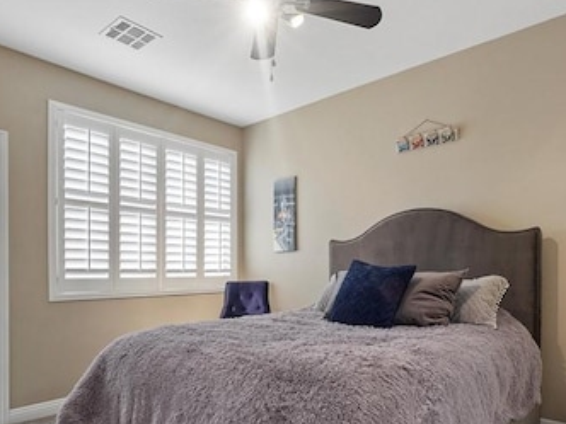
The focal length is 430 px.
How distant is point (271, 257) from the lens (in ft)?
15.2

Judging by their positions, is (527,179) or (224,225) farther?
(224,225)

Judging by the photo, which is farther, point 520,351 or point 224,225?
point 224,225

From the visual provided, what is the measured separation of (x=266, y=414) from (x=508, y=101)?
2.84 m

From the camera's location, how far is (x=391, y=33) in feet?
10.4

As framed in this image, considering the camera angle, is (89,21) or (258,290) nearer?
(89,21)

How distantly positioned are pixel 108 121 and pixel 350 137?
215 cm

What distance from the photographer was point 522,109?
3.00 m

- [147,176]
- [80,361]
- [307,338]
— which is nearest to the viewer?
[307,338]

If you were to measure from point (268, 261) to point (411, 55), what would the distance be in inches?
95.2

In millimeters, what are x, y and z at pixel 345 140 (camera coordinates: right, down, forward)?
(599, -635, 4088)

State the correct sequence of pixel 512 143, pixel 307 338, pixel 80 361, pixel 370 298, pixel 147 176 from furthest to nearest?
pixel 147 176, pixel 80 361, pixel 512 143, pixel 370 298, pixel 307 338

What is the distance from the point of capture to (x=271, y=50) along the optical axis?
2526 mm

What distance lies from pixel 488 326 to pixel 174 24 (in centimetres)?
280

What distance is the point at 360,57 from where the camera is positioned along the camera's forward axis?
3.51 meters

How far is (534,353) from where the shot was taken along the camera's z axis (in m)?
2.40

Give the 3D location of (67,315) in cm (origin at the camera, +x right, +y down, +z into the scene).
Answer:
(-177, 88, 355)

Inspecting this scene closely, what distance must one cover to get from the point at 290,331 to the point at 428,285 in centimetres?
99

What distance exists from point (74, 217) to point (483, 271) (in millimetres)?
3266

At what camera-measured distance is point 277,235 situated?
14.9 feet

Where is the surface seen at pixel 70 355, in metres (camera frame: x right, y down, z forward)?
(-1.74, 1.21, 3.51)

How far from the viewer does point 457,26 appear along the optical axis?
3.06m

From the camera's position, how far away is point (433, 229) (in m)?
3.22
